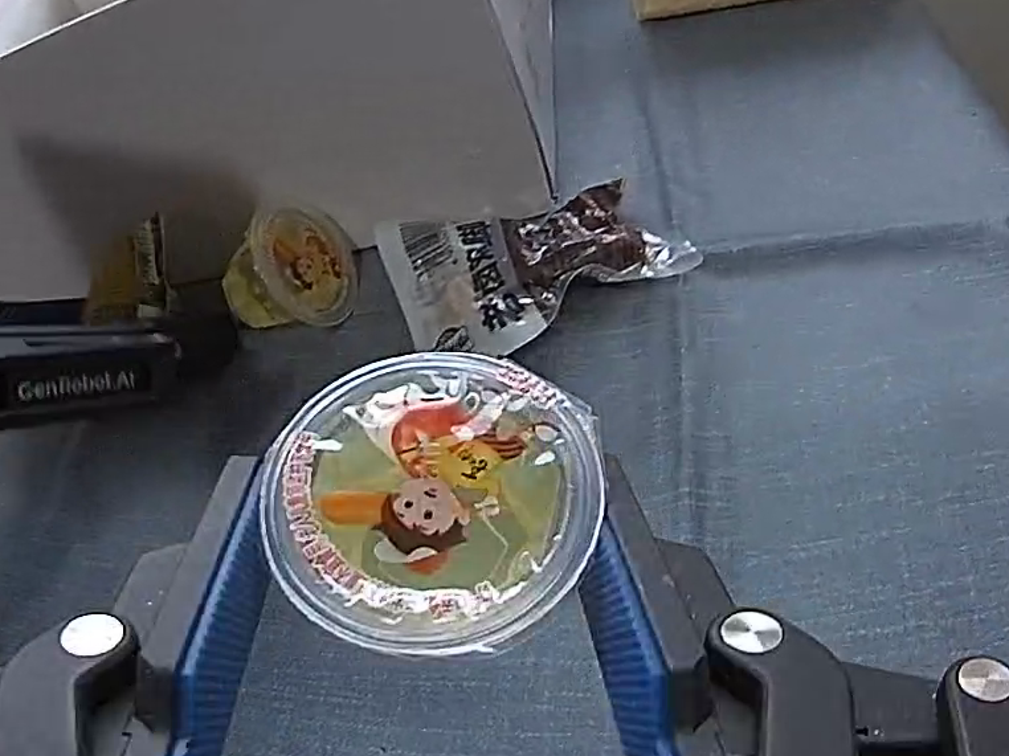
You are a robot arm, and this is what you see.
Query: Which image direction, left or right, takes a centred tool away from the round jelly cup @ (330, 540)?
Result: right
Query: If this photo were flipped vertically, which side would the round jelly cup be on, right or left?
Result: left
